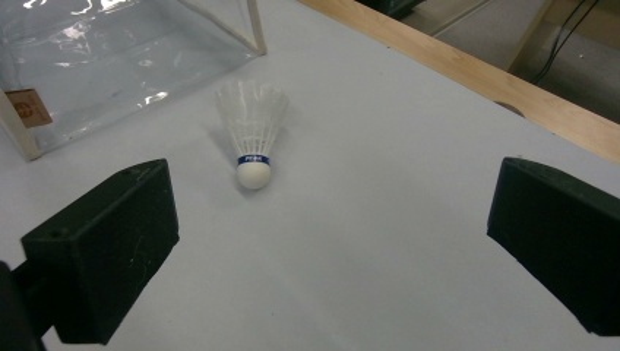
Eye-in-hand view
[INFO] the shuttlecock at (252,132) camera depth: 10.9 inches
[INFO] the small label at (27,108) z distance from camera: 9.4 inches
